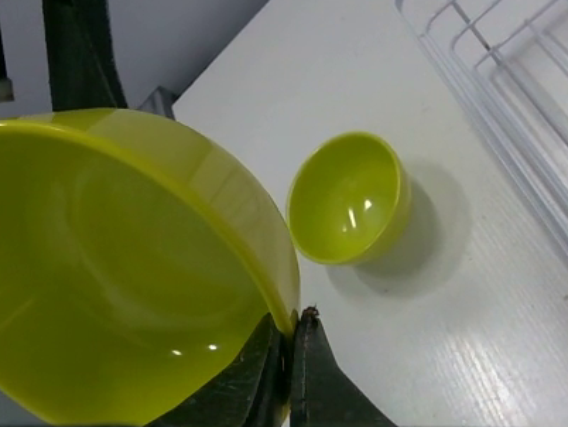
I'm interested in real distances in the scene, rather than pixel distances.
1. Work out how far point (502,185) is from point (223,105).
About 38.3 cm.
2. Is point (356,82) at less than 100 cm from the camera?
Yes.
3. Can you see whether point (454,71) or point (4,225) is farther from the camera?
Point (454,71).
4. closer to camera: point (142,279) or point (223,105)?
Point (142,279).
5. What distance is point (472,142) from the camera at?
About 44.9 cm.
